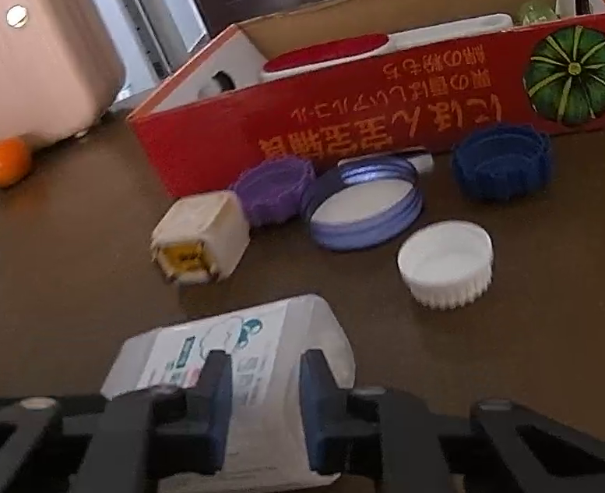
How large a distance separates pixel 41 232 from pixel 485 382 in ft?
1.335

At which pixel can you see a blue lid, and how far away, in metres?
(500,161), 0.283 metres

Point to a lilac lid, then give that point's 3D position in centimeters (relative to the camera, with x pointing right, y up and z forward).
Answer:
[364,202], at (3.4, 2.4, 31.6)

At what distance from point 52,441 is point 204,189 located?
1.099ft

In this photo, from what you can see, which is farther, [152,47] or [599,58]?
[152,47]

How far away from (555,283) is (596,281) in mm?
18

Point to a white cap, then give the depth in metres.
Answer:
(445,263), 0.240 metres

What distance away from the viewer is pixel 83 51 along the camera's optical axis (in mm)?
650

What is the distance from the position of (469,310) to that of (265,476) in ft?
0.407

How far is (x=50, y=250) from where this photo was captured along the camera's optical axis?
17.21 inches

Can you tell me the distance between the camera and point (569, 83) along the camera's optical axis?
29.3cm

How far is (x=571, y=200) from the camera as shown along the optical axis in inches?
10.46

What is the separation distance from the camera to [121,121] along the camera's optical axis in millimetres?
687

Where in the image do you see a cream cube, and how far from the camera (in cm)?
(198, 239), 30.3 cm

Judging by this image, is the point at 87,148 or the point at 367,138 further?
the point at 87,148

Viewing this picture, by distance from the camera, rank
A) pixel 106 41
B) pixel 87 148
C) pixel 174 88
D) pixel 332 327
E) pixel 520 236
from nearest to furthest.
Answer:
pixel 332 327 < pixel 520 236 < pixel 174 88 < pixel 87 148 < pixel 106 41

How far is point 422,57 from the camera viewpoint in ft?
1.005

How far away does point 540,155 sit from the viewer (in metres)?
0.272

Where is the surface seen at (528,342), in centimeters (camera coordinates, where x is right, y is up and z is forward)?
(8.7, -3.7, 20.9)

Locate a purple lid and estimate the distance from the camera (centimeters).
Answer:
(273,188), 34.1 centimeters

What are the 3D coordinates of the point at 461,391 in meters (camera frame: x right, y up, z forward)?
(0.059, -0.053, 0.203)

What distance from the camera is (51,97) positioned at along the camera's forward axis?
64.9cm

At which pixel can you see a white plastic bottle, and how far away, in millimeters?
(246,334), 170 millimeters
